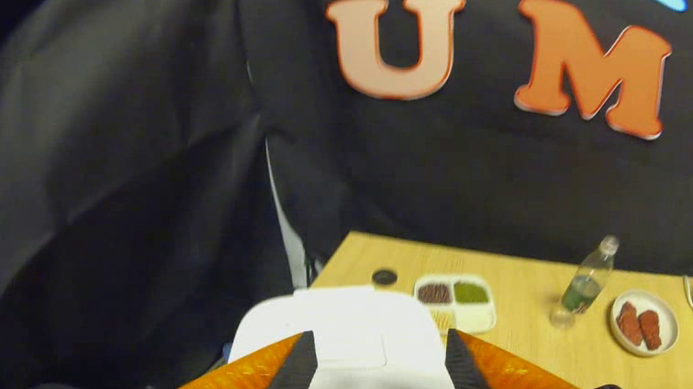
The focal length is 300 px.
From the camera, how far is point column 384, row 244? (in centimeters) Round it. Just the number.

75

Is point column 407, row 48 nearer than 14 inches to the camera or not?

no

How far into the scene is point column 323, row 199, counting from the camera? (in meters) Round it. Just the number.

1.07

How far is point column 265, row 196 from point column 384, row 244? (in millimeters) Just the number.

537

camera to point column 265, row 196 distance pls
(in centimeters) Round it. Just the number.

108

